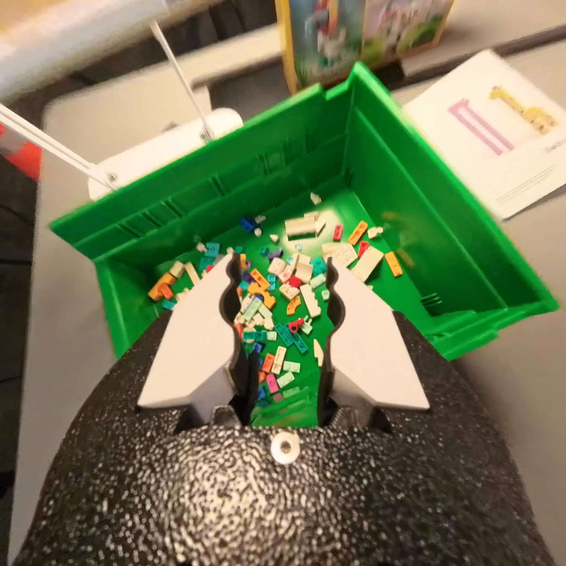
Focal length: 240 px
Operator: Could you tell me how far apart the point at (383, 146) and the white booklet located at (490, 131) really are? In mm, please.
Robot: 163mm
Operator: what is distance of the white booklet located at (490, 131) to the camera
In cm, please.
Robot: 25.5cm
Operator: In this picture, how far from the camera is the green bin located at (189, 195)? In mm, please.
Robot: 218mm
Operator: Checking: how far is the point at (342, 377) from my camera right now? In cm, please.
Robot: 6.9cm
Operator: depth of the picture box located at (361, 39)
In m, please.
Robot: 0.272m
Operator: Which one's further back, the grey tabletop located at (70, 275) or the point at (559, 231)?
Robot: the grey tabletop located at (70, 275)
